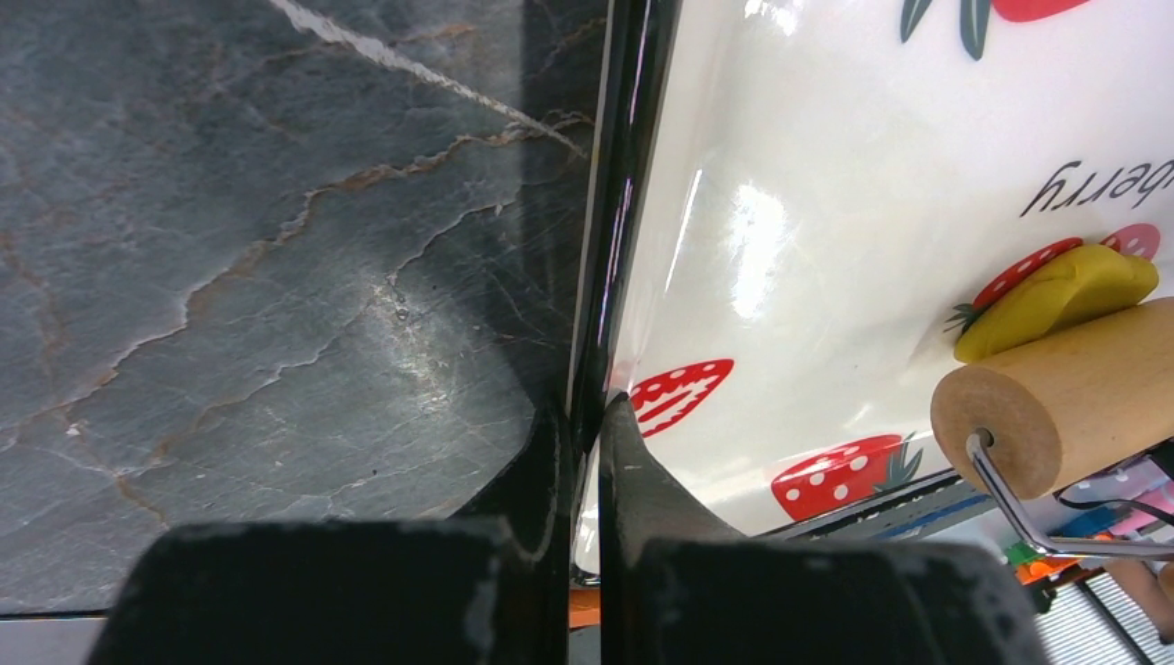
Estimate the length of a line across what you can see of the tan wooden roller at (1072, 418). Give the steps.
Physical size: about 3.9 cm
Endpoints: (1043, 338), (1092, 473)
Apparent size = sqrt((1092 - 1043)^2 + (473 - 338)^2) = 144 px
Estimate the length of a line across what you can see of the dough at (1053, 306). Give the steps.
Physical size: about 2.0 cm
Endpoints: (1040, 267), (1062, 329)
Apparent size = sqrt((1062 - 1040)^2 + (329 - 267)^2) = 66 px
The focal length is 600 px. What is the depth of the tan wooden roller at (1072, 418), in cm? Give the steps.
Distance from the camera = focal length * physical size / apparent size = 600 * 3.9 / 144 = 16.2 cm
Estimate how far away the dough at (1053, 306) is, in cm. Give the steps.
Distance from the camera = focal length * physical size / apparent size = 600 * 2.0 / 66 = 18.2 cm
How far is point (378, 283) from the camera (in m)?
0.104
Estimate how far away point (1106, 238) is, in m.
0.180
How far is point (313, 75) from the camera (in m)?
0.075
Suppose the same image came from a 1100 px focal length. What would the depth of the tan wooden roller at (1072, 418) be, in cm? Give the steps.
Distance from the camera = focal length * physical size / apparent size = 1100 * 3.9 / 144 = 29.8 cm
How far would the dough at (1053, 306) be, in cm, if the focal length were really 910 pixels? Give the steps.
Distance from the camera = focal length * physical size / apparent size = 910 * 2.0 / 66 = 27.6 cm
